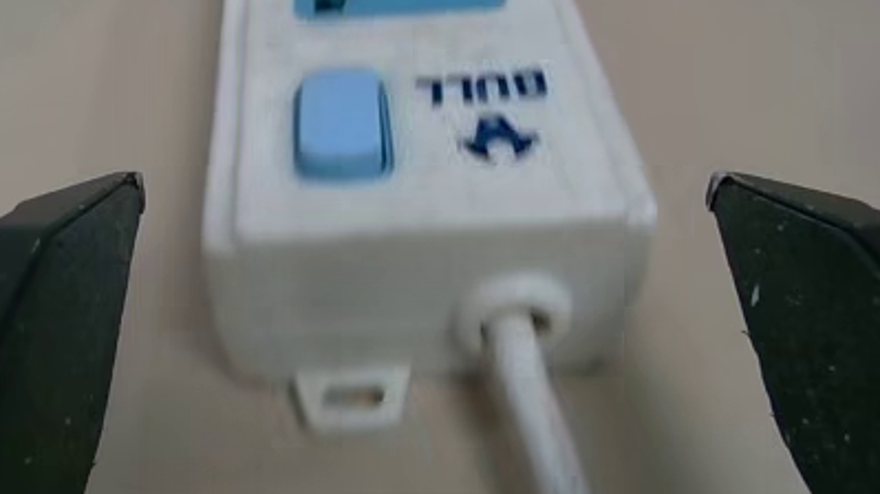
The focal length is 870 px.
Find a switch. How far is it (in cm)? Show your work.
Location: (342, 129)
Opposite edges: (294, 125), (389, 125)
Size in the image = 389 − 294 = 95 px
Physical size ≈ 1.2 cm
Distance from the camera = focal length × physical size ÷ size in the image = 870 × 1.2 ÷ 95 = 11.0 cm
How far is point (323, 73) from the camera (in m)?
0.122
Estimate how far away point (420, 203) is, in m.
0.106
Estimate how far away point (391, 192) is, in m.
0.107
